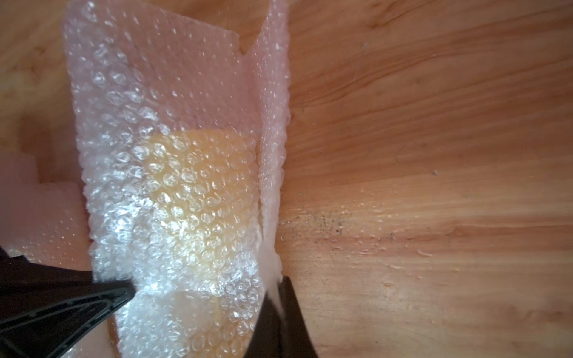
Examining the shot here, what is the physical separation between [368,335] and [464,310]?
0.244ft

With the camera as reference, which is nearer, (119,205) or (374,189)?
(119,205)

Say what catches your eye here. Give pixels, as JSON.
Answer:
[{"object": "yellow glass", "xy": [198, 191]}]

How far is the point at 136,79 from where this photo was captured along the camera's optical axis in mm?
121

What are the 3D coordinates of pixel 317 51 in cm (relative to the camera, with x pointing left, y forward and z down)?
(-3.2, 17.8, -10.3)

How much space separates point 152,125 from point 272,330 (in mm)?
125

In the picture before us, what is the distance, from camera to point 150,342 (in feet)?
0.468

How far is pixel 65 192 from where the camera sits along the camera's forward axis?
0.858ft

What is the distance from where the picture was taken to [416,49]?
15.4 cm

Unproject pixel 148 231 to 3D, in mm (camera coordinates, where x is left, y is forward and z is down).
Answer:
(89, 134, 34)

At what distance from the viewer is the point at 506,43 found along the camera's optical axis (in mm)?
137

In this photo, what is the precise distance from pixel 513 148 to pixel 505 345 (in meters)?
0.130

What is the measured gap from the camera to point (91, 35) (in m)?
0.115

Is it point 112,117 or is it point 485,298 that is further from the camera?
point 485,298

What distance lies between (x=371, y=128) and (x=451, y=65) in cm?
6.6

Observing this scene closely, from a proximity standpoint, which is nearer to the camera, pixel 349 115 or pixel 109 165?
pixel 109 165

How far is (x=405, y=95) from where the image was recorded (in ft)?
0.517

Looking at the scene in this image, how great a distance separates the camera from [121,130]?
121 millimetres
